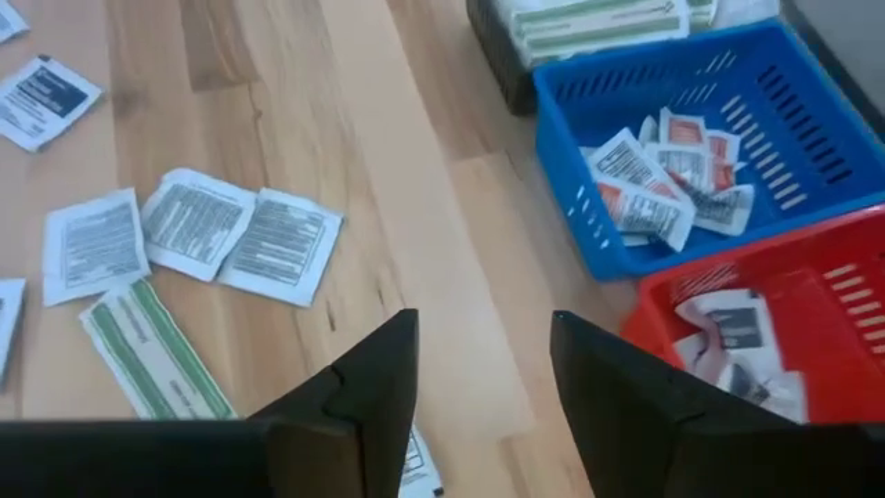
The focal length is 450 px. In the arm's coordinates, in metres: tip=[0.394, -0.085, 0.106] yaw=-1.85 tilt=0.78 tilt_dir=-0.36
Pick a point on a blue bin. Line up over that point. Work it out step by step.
Blue bin: pixel (739, 76)
Going straight down, the gripper lands at: (445, 387)
Gap right in the picture ≈ 0.171 m
Gap up in the picture ≈ 0.174 m
Picture right, in the arm's axes = (cos(yaw), sin(yaw)) = (cos(-1.85), sin(-1.85)) = (-0.276, -0.961)
Picture up, in the arm's axes = (-sin(yaw), cos(yaw)) = (0.961, -0.276)
Move = gap right × picture right + gap up × picture up = 0.171 × (-0.276, -0.961) + 0.174 × (0.961, -0.276) = (0.120, -0.212) m
Target = tip + move = (0.394, -0.085) + (0.120, -0.212) = (0.514, -0.297) m
Distance to move = √(0.120² + (-0.212)²) = 0.244 m
Already lined up (within 0.02 m)? 0.244 ≥ 0.02, so no
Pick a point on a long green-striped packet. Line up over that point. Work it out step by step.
Long green-striped packet: pixel (170, 388)
Going straight down, the gripper lands at: (445, 387)
Gap right in the picture ≈ -0.126 m
Gap up in the picture ≈ -0.003 m
Picture right, in the arm's axes = (cos(yaw), sin(yaw)) = (cos(-1.85), sin(-1.85)) = (-0.276, -0.961)
Picture up, in the arm's axes = (-sin(yaw), cos(yaw)) = (0.961, -0.276)
Move = gap right × picture right + gap up × picture up = -0.126 × (-0.276, -0.961) + (-0.003) × (0.961, -0.276) = (0.032, 0.122) m
Target = tip + move = (0.394, -0.085) + (0.032, 0.122) = (0.426, 0.037) m
Distance to move = √(0.032² + 0.122²) = 0.126 m
Already lined up (within 0.02 m)? 0.126 ≥ 0.02, so no
